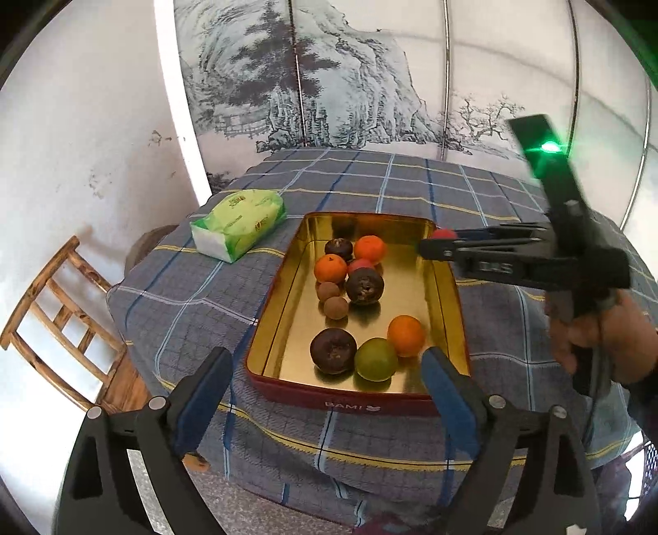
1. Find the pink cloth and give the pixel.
not in this picture
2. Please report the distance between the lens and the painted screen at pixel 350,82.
0.640 meters
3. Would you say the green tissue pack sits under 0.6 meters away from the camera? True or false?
true
